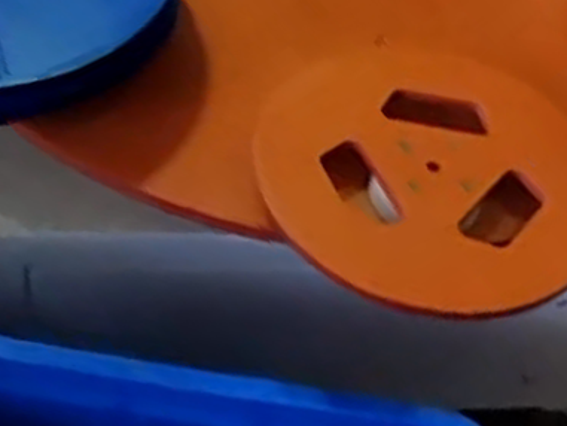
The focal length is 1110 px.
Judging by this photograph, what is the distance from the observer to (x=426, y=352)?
42.99 inches

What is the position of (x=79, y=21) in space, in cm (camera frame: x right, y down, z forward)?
(-14.9, -14.0, 81.9)

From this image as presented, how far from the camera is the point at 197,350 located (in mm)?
1021

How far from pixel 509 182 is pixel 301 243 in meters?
0.175

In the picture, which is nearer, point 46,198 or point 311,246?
point 311,246

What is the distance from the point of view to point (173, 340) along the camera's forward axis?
1.007m

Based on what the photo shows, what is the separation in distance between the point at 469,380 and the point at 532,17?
1.211 ft

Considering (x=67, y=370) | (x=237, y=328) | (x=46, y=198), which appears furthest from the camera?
(x=237, y=328)

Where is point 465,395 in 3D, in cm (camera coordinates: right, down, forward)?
(18.6, 18.7, 114.2)

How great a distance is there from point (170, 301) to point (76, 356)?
0.201 m

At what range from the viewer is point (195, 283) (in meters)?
0.977

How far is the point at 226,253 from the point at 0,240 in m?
0.193

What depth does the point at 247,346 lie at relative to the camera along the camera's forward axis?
103.4 cm

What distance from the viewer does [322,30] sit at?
951 mm

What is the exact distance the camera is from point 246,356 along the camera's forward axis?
3.415 ft

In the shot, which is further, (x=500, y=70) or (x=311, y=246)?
(x=500, y=70)

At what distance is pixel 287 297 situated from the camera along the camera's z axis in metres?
1.014

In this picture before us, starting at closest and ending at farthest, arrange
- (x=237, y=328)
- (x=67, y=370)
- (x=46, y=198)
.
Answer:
(x=67, y=370), (x=46, y=198), (x=237, y=328)

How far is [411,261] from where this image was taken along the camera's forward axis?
0.812m

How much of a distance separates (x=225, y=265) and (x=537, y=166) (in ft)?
0.936

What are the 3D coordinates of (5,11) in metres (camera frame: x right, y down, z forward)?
(-0.208, -0.151, 0.835)

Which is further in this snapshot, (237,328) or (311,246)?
(237,328)

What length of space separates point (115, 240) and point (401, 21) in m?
0.314
